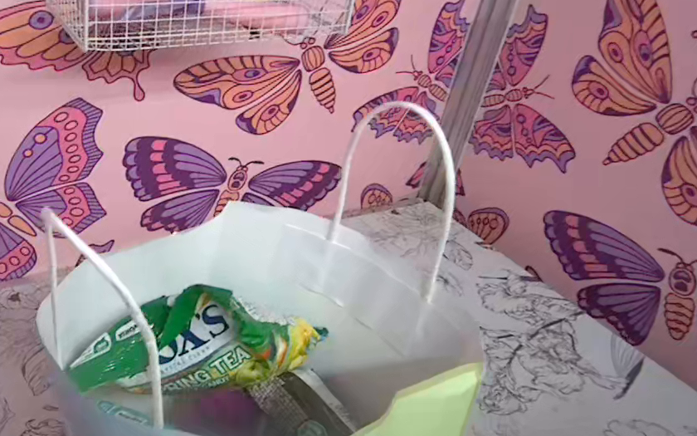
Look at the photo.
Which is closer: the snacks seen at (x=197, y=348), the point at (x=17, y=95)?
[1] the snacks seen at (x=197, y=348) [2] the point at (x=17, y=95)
1

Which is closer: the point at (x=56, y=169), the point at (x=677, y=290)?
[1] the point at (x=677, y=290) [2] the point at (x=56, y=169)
2

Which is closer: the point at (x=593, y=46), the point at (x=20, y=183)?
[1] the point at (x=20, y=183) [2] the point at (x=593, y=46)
1

